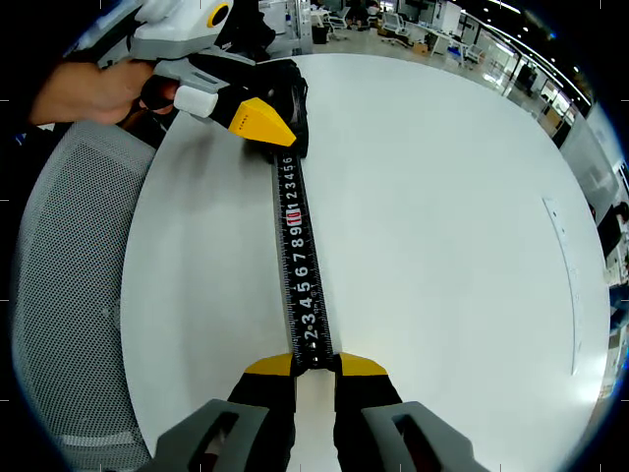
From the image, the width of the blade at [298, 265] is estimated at 0.8 inches.
